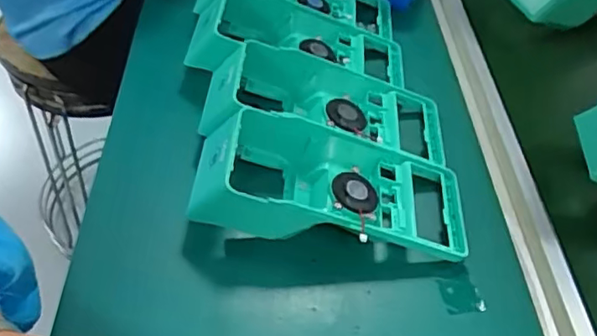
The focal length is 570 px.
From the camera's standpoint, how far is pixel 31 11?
2.618 feet

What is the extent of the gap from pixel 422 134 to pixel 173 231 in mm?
208

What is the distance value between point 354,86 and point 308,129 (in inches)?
3.32

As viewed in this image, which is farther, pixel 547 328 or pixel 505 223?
pixel 505 223

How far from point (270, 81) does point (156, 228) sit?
16.0 centimetres

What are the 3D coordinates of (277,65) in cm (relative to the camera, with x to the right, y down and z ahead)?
(-1.7, -8.3, 46.6)

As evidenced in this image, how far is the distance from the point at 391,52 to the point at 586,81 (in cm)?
21.8

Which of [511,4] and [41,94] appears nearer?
[511,4]

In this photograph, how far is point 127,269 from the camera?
15.00 inches

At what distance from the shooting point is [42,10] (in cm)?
80.0

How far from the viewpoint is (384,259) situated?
0.394m

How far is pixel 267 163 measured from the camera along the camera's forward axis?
435 millimetres

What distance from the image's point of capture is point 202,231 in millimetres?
378

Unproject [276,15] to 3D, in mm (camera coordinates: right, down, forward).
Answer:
(-20, -135, 511)

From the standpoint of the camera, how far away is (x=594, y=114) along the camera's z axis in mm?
455

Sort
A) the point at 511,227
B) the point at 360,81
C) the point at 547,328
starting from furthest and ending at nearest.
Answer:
the point at 360,81 > the point at 511,227 > the point at 547,328

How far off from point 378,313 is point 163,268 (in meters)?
0.144

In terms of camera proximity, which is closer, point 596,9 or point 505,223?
point 505,223

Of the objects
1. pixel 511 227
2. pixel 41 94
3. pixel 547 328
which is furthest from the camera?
pixel 41 94

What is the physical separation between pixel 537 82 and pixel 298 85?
0.253 metres

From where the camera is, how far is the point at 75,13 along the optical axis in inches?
31.70

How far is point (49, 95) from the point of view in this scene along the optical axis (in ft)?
2.903

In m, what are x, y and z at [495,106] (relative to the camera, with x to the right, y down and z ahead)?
(0.163, -0.051, 0.476)
